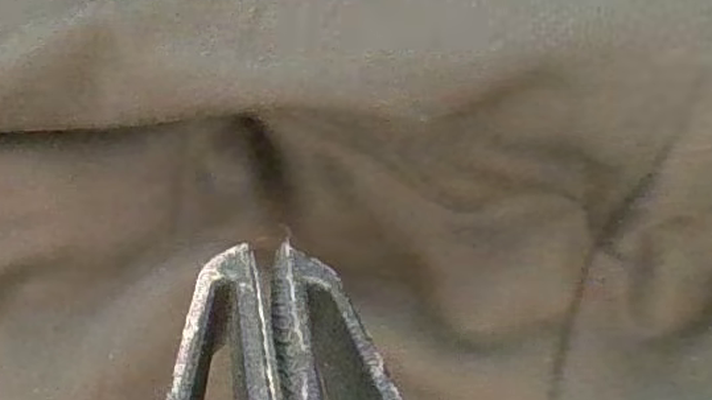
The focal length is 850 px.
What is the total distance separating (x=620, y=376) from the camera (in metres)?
0.204

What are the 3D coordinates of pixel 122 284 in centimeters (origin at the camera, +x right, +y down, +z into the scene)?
(-6.4, 2.3, 22.4)

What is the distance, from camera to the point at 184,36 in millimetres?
193

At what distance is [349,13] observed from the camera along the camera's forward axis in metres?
0.180

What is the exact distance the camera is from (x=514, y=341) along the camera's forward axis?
0.206m

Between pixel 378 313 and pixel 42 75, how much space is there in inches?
3.96

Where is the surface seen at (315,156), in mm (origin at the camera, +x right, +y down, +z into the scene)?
(-10, -10, 203)

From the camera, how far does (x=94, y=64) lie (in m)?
0.199

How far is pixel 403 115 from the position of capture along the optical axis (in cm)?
17.8

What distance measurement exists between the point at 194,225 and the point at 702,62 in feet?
0.383

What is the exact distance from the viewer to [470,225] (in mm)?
202

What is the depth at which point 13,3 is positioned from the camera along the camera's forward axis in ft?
0.692

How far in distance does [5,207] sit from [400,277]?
0.108 meters

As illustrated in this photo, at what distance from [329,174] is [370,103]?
0.106 ft

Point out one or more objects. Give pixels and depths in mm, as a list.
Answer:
- fabric (8,231): 222 mm
